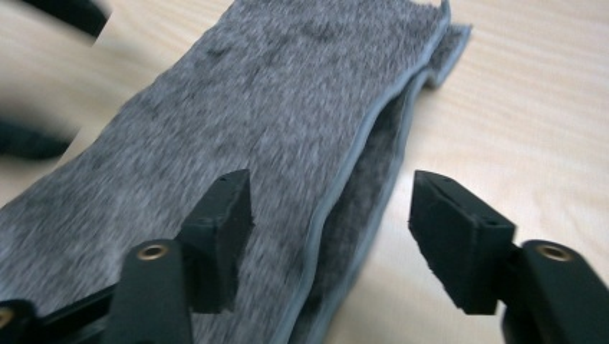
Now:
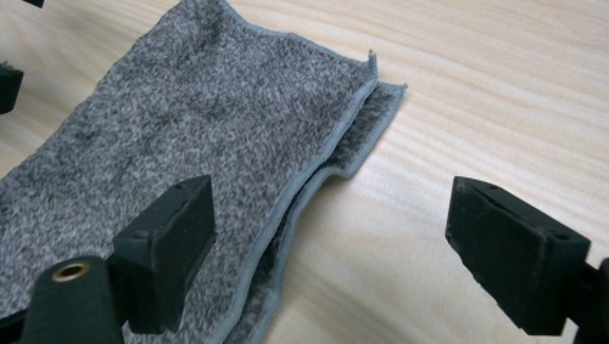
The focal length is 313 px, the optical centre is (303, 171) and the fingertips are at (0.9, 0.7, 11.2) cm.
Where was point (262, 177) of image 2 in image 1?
[377, 76]
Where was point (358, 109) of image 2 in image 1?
[442, 35]
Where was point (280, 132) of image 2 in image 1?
[386, 47]
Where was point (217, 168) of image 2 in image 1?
[335, 73]
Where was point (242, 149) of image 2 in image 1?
[354, 60]
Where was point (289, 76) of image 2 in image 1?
[382, 12]
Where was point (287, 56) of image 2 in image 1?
[376, 0]
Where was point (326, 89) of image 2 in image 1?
[417, 18]
